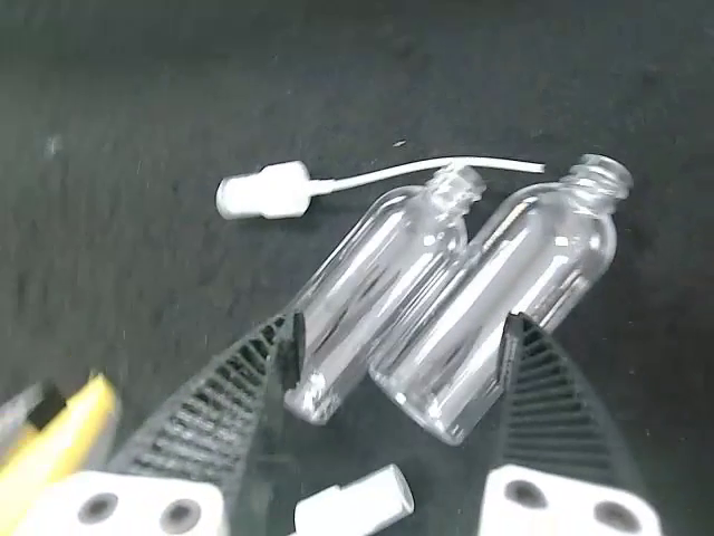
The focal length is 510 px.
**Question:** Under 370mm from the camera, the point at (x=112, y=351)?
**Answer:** Yes.

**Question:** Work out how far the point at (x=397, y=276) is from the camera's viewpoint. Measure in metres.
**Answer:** 0.192m.

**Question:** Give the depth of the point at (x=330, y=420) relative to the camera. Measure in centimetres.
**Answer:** 21.5cm.

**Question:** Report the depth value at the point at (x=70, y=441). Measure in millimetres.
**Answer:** 156mm.

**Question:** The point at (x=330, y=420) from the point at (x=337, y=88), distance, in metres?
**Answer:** 0.163m.

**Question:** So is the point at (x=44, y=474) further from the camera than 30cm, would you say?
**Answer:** No.

